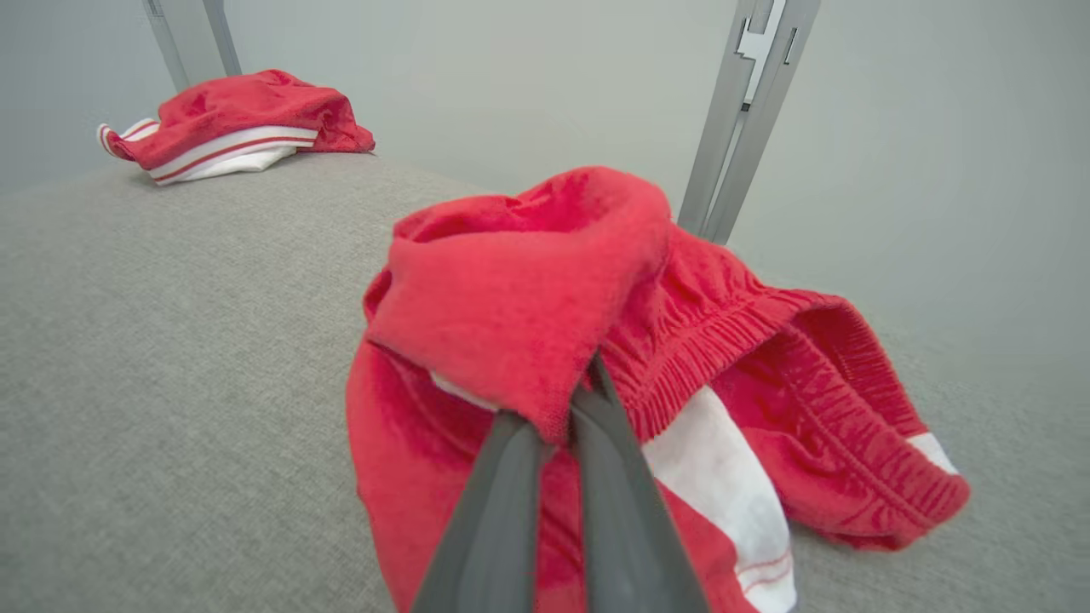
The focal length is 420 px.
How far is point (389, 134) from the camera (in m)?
0.770
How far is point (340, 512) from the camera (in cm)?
13.8
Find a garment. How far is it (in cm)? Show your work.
Pixel: (240, 120)
Opposite edges: (104, 148), (350, 104)
Span in the image = √((350 - 104)² + (148 - 104)²) = 250 px
Real span ≈ 20.8 cm
Distance from the camera = focal length × real span / span in the image = 420 × 20.8 / 250 = 34.9 cm
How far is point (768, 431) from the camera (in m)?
0.148
